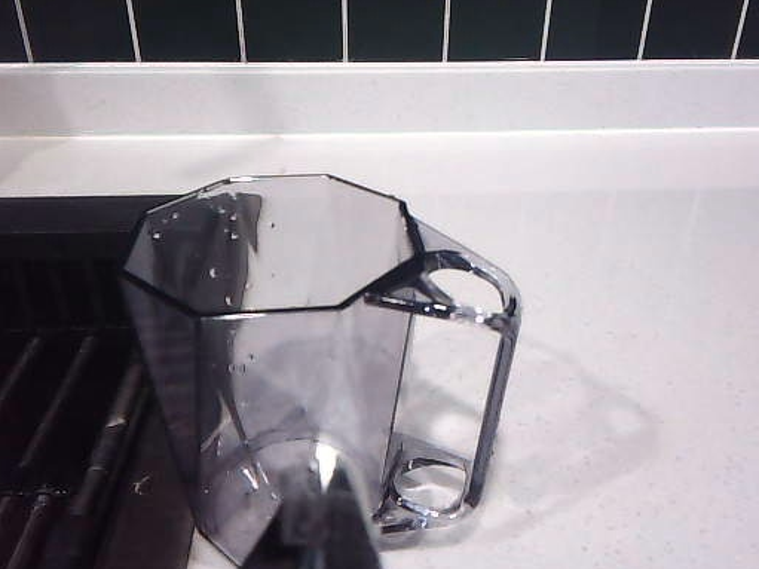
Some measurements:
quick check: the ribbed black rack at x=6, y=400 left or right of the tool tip Left.
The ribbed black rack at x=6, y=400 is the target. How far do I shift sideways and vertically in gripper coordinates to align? Left by 0.20 m, down by 0.19 m.
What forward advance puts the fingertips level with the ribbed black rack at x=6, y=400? 0.19 m.
